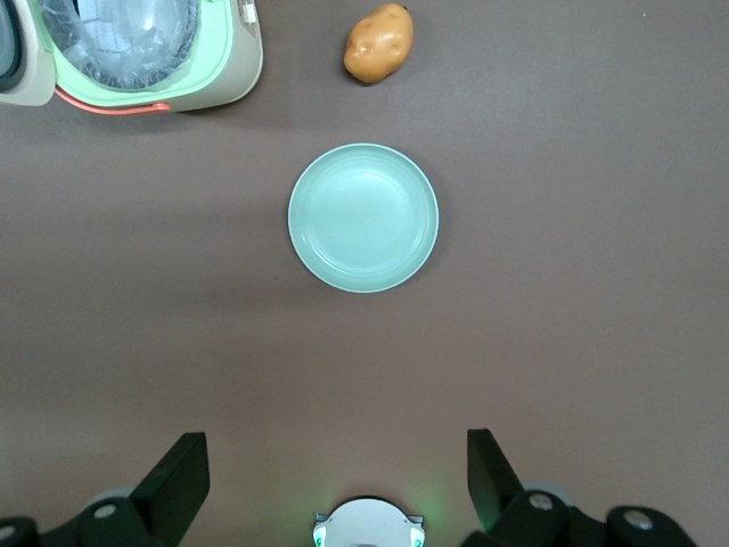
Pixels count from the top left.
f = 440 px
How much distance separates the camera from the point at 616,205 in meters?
about 0.588 m
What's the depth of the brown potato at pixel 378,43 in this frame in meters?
about 0.493 m
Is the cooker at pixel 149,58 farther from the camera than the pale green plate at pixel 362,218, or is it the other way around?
the pale green plate
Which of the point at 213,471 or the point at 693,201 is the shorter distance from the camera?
the point at 693,201
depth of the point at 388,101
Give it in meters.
about 0.562 m
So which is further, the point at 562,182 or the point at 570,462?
the point at 570,462
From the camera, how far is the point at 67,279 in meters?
about 0.642 m
